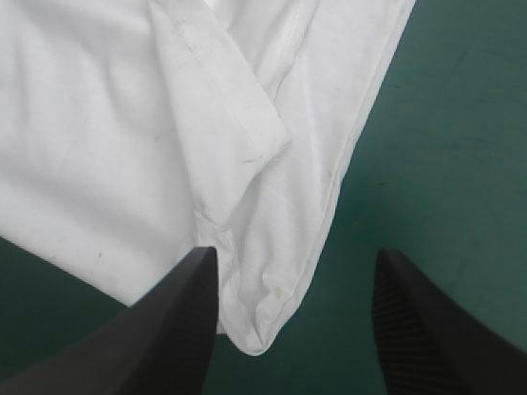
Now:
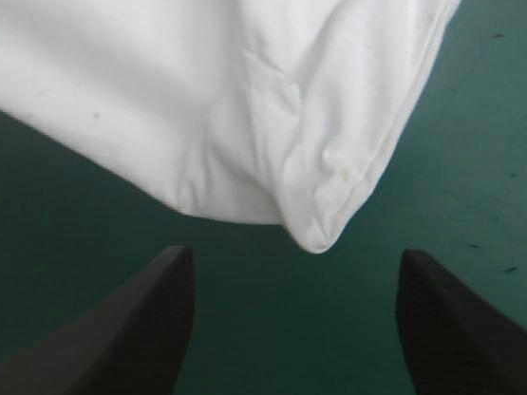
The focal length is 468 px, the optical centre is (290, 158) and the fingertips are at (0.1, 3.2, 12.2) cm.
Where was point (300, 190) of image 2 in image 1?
[238, 307]
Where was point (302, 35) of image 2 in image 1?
[230, 198]
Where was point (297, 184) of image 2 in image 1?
[235, 303]
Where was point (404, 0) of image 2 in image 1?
[310, 163]
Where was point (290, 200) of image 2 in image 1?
[229, 316]
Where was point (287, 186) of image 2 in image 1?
[226, 305]
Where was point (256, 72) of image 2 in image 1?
[201, 225]
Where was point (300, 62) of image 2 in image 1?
[229, 216]
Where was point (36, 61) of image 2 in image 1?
[58, 218]
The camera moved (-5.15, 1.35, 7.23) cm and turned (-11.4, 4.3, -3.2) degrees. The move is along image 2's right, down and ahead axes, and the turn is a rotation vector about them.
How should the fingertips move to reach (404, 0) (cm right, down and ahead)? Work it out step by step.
Same point in image 1: (310, 163)
Lens distortion: small
With the camera's turn undone = (310, 163) rotated by (11.4, -4.3, 3.2) degrees = (277, 69)
Disparity in x = 277 - 404 = -127 px
Pixels from centre = 277 - 290 = -13 px
Depth = (focal length * move right - pixels from centre * move ahead) / disparity = (468 * (-5.15) - (-13) * 7.23) / (-127) = (-2410.2 - (-93.99)) / (-127) = -2316.21 / (-127) = 18.2 cm
Right of the camera = (x - centre x) * depth / focal length = (404 - 290) * 18.2 / 468 = 4.4 cm
Down from the camera = (y - centre y) * depth / focal length = (0 - 158) * 18.2 / 468 = -6.1 cm
Offset = (right, down, depth) - fingertips = (4.4, -6.1, 18.2) - (0.1, 3.2, 12.2) = (4.3, -9.3, 6.0) cm
Is that point where the fingertips would close? no
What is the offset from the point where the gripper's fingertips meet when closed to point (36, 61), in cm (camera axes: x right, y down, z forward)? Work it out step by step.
Same point in image 1: (58, 218)
Lens distortion: small
With the camera's turn undone = (58, 218) rotated by (11.4, -4.3, 3.2) degrees = (13, 110)
Disparity in y = 110 - 61 = 49 px
Pixels from centre = 110 - 158 = -48 px
Depth = (focal length * move down - pixels from centre * move ahead) / disparity = (468 * 1.35 - (-48) * 7.23) / 49 = (631.8 - (-347.04)) / 49 = 978.84 / 49 = 20.0 cm
Right of the camera ≈ -10.7 cm
Down from the camera ≈ -4.1 cm
Offset = (right, down, depth) - fingertips = (-10.7, -4.1, 20.0) - (0.1, 3.2, 12.2) = (-10.8, -7.3, 7.8) cm
Is that point where the fingertips would close? no
